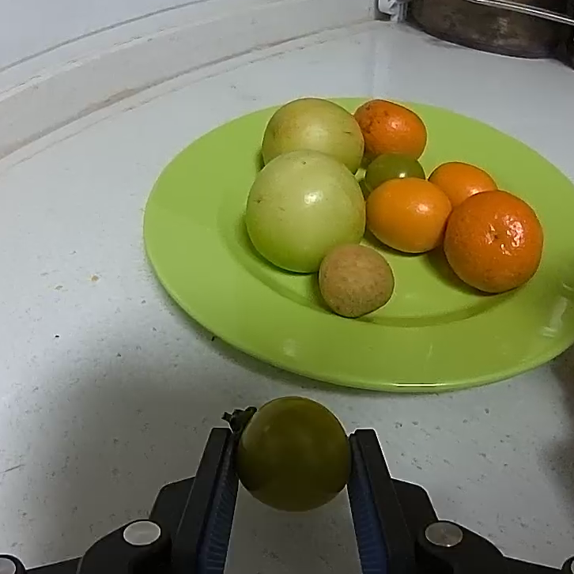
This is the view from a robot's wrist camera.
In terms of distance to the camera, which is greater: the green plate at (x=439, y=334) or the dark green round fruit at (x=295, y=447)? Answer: The green plate is farther.
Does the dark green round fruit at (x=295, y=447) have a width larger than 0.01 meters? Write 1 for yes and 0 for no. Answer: 1
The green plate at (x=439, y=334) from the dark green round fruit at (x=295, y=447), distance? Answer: Best guess: 9 centimeters.
